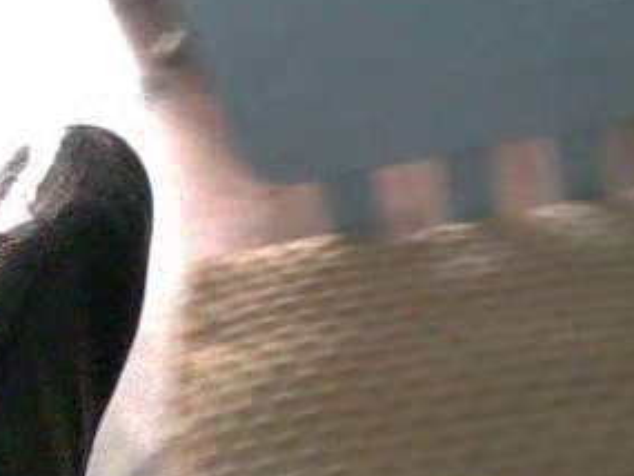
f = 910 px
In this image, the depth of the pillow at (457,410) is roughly 54.3 centimeters.
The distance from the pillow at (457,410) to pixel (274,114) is 22.9 centimeters.
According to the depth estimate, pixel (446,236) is 64.5 centimeters from the camera.
